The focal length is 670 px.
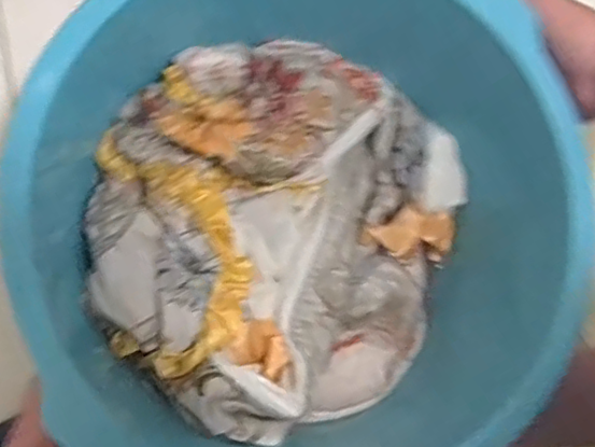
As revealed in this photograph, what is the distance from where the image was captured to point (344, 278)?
571 mm

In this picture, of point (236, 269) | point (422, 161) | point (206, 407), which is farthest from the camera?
point (422, 161)

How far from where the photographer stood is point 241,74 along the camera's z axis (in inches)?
21.39

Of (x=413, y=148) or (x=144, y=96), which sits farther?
(x=413, y=148)

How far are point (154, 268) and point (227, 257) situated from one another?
5.8 cm

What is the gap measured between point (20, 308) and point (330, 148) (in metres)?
0.283

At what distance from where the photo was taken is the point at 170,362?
48.8 centimetres

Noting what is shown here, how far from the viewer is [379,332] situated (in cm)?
57.2

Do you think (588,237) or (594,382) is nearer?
(588,237)

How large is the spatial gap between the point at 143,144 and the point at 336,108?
16.6 centimetres

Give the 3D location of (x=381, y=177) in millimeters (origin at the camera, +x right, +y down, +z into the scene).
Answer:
(72, -41, 593)

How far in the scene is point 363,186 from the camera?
59.9 cm

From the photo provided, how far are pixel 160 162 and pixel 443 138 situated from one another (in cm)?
24.0

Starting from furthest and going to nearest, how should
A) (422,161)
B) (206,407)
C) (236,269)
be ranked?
1. (422,161)
2. (236,269)
3. (206,407)

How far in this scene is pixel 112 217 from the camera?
52.4cm

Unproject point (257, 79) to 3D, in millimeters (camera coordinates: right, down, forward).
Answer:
(-33, -119, 545)

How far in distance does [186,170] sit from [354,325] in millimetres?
202

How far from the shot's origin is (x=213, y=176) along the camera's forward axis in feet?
1.809

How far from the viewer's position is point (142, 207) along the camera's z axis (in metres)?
0.529

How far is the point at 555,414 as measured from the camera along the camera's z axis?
0.606 meters

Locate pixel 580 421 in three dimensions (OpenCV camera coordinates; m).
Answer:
(0.235, 0.165, 0.594)

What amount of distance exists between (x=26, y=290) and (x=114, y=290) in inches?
4.26

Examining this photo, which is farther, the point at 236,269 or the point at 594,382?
the point at 594,382
